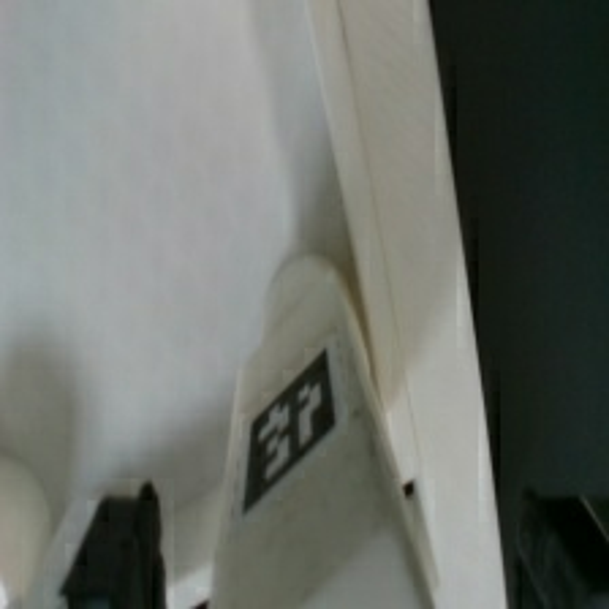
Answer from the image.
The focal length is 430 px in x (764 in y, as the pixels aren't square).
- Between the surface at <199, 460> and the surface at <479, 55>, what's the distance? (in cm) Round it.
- Around 12 cm.
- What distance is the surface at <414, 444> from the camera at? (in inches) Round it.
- Around 5 in.
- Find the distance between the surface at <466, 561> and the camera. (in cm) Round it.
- Around 14 cm.
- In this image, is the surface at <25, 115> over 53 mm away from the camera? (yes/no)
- Yes.
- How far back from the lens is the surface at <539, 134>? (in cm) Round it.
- Around 14 cm.
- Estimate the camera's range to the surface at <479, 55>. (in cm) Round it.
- Around 14 cm.
